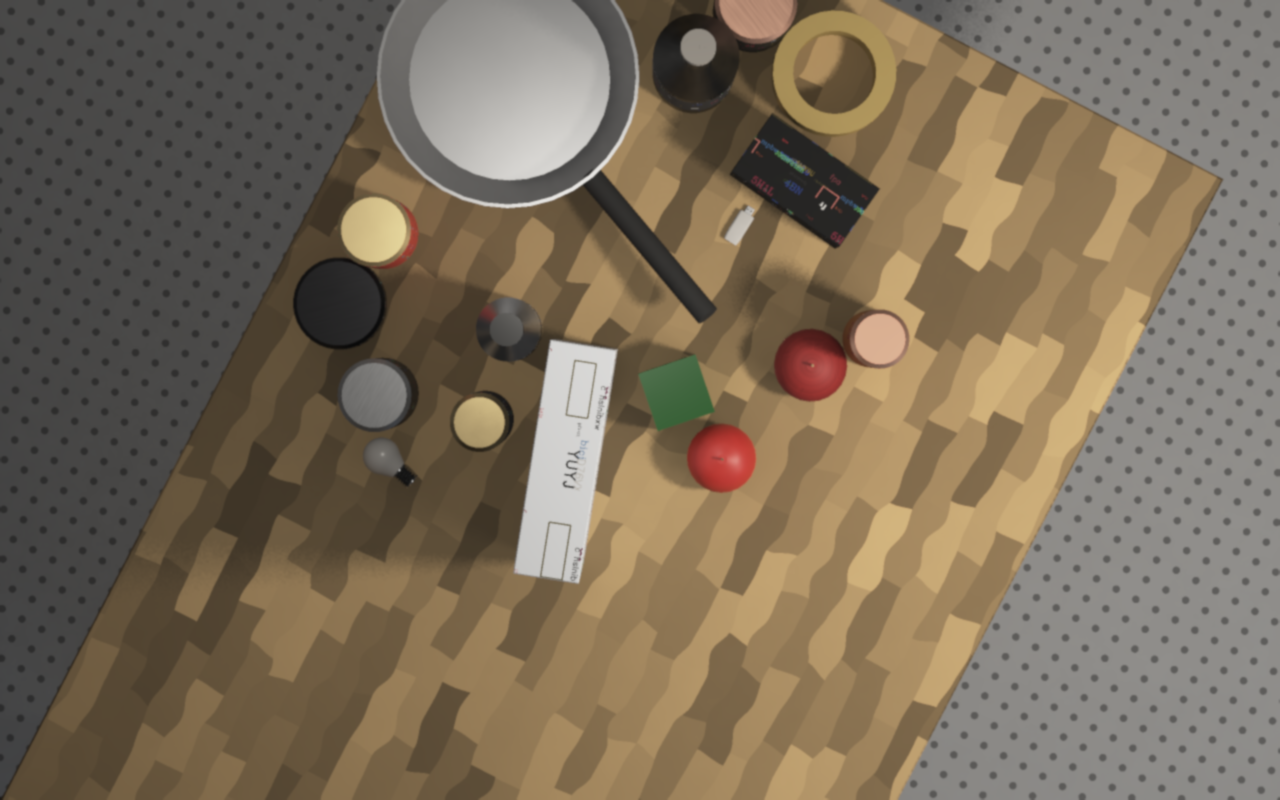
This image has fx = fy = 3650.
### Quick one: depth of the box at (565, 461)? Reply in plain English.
Approximately 10.1 feet.

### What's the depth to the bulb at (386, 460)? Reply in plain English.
It's about 11.0 feet away.

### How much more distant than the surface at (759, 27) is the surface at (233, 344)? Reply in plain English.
Approximately 2.9 feet.

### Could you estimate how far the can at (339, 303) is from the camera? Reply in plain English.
I'd estimate 11.0 feet.

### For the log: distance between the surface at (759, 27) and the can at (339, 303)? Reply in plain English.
Around 1.5 feet, point to point.

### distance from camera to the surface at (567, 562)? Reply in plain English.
The depth is 10.1 feet.

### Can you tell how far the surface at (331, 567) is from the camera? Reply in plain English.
I'd say 11.1 feet.

